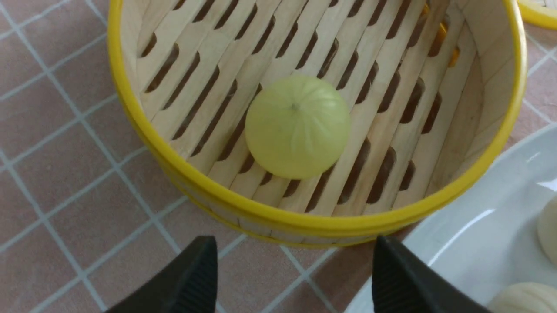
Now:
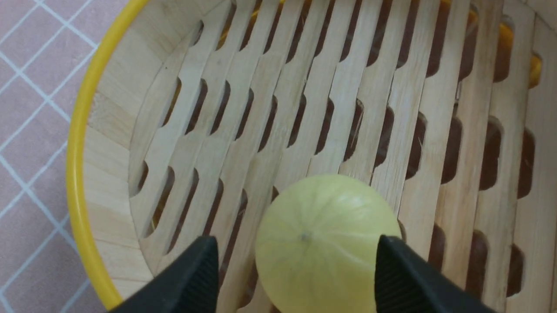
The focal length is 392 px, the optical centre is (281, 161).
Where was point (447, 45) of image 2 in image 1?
[405, 21]
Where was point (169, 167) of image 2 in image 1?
[175, 44]
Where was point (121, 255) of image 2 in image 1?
[134, 95]
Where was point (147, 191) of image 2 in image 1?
[153, 57]
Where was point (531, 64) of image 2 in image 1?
[452, 52]
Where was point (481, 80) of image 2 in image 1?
[420, 51]
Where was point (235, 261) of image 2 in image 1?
[219, 128]
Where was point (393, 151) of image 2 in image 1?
[351, 82]
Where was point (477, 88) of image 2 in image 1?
[416, 56]
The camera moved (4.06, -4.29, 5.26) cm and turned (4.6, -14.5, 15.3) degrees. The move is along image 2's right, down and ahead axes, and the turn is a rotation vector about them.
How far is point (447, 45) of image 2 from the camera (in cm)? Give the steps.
In image 1: (405, 21)
Lens distortion: small
Without the rotation = (405, 21) rotated by (-4.6, 14.5, -15.3) degrees = (476, -1)
Disparity in y = -1 - 45 = -46 px
Pixels from centre = -1 - 161 = -162 px
Depth = (focal length × move down - pixels from centre × move ahead) / disparity = (392 × (-4.29) - (-162) × 5.26) / (-46) = (-1681.68 - (-852.12)) / (-46) = -829.56 / (-46) = 18.0 cm
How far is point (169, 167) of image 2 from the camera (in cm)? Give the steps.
In image 1: (175, 44)
Lens distortion: small
Without the rotation = (175, 44) rotated by (-4.6, 14.5, -15.3) degrees = (255, 99)
Disparity in x = 255 - 169 = 86 px
Pixels from centre = 255 - 281 = -26 px
Depth = (focal length × move right - pixels from centre × move ahead) / disparity = (392 × 4.06 - (-26) × 5.26) / 86 = (1591.52 - (-136.76)) / 86 = 1728.28 / 86 = 20.1 cm
